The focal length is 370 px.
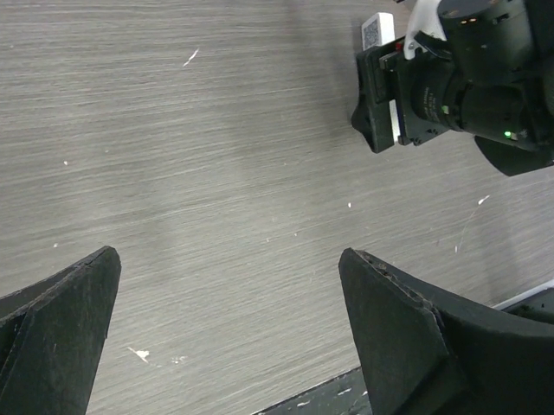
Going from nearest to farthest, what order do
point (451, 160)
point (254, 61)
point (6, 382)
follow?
point (6, 382) → point (254, 61) → point (451, 160)

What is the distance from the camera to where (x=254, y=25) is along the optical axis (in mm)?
403

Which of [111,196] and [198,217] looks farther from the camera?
[198,217]

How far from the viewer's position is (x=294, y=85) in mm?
424

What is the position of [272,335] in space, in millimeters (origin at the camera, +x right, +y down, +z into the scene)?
(-6, 138, 401)

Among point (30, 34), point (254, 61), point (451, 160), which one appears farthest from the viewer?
point (451, 160)

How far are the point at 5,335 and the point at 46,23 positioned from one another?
13.44 inches

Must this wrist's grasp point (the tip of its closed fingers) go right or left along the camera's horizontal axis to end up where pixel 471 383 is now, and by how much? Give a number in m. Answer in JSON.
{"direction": "right", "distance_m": 0.053}

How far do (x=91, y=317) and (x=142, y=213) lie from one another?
0.246 meters

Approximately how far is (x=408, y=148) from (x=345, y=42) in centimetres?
15.5

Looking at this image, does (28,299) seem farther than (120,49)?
No

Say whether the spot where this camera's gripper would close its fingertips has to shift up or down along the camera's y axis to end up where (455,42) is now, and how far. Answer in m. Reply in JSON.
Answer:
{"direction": "up", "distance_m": 0.123}

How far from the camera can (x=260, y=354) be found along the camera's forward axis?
39.4 cm

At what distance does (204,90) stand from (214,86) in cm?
1.1

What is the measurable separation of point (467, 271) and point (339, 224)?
224 millimetres

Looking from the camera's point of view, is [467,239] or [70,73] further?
[467,239]

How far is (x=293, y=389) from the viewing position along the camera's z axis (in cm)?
41.1

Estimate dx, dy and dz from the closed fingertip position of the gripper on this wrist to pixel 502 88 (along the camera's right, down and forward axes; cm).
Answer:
(16.8, -9.9, 11.7)

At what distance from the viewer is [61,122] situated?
0.313 metres

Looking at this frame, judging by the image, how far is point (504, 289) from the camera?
573 millimetres

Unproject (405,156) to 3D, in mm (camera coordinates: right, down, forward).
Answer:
(163, -65, 496)

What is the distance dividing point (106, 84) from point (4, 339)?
1.040ft

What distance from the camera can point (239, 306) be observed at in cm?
38.5

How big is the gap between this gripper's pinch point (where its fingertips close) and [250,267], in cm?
24.8

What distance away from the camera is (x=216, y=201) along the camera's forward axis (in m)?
0.378

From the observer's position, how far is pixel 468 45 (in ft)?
0.788

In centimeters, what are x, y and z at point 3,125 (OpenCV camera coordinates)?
(-23.0, -6.9, 29.3)
